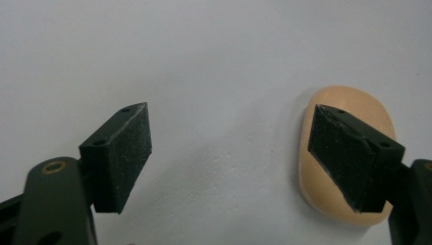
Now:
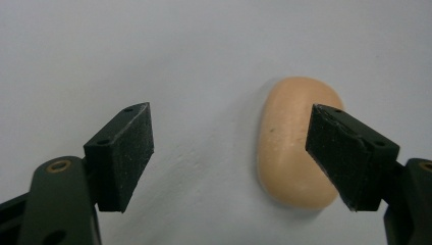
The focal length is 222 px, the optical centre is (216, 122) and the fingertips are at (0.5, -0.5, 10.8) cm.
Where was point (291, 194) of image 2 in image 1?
[340, 205]
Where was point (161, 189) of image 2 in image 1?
[195, 191]
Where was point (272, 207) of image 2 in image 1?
[316, 220]
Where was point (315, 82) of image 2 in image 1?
[355, 91]
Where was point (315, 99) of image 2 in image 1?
[353, 107]
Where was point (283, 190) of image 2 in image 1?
[331, 200]
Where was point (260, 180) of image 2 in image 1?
[302, 188]
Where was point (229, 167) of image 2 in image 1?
[267, 174]
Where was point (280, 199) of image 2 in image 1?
[326, 210]
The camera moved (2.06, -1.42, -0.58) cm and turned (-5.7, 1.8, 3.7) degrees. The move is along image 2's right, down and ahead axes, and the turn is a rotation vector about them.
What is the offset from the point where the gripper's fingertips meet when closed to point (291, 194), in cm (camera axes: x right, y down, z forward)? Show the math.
Match in image 1: (340, 205)
Lens distortion: small
Corrected for the turn = (340, 205) rotated by (5.7, -1.8, -3.7) degrees = (332, 172)
Disparity in x = 332 - 291 = 41 px
Pixels from centre = 332 - 216 = 116 px
Depth = (focal length × move right - pixels from centre × move ahead) / disparity = (222 × 2.06 - 116 × (-0.58)) / 41 = (457.32 - (-67.28)) / 41 = 524.6 / 41 = 12.8 cm
Right of the camera = (x - centre x) × depth / focal length = (291 - 216) × 12.8 / 222 = 4.3 cm
Down from the camera = (y - centre y) × depth / focal length = (194 - 122) × 12.8 / 222 = 4.2 cm
From the fingertips = (right, down, depth) - fingertips = (4.3, 4.2, 12.8) - (0.5, -0.5, 10.8) = (3.8, 4.7, 2.0) cm
Between the fingers? no
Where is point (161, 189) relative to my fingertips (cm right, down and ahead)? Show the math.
Match in image 1: (195, 191)
Lens distortion: small
Corrected for the turn = (195, 191) rotated by (5.7, -1.8, -3.7) degrees = (192, 169)
Disparity in x = 192 - 161 = 31 px
Pixels from centre = 192 - 216 = -24 px
Depth = (focal length × move right - pixels from centre × move ahead) / disparity = (222 × 2.06 - (-24) × (-0.58)) / 31 = (457.32 - 13.92) / 31 = 443.4 / 31 = 14.3 cm
Right of the camera = (x - centre x) × depth / focal length = (161 - 216) × 14.3 / 222 = -3.5 cm
Down from the camera = (y - centre y) × depth / focal length = (189 - 122) × 14.3 / 222 = 4.3 cm
From the fingertips = (right, down, depth) - fingertips = (-3.5, 4.3, 14.3) - (0.5, -0.5, 10.8) = (-4.0, 4.8, 3.5) cm
Between the fingers? no
